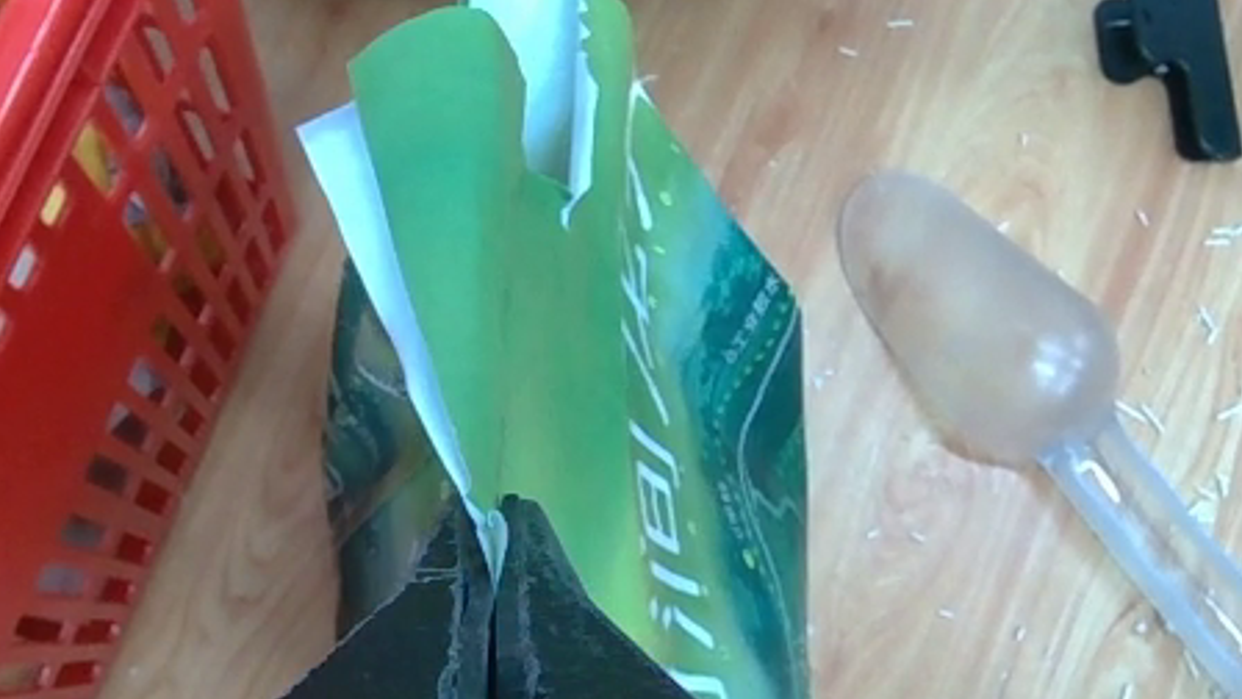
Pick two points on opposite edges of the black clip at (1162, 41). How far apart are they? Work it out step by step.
Actual span ≈ 4.5 cm
Endpoints: (1098, 52), (1221, 31)
Span in pixels = √((1221 - 1098)² + (52 - 31)²) = 125 px
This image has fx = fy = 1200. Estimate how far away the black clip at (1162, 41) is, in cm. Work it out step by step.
Distance = focal length × actual span / span in pixels = 1200 × 4.5 / 125 = 43.2 cm
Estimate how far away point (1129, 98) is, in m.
0.447
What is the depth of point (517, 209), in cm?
15.8
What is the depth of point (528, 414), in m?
0.151
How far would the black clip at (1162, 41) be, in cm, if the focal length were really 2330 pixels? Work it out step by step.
Distance = focal length × actual span / span in pixels = 2330 × 4.5 / 125 = 83.9 cm
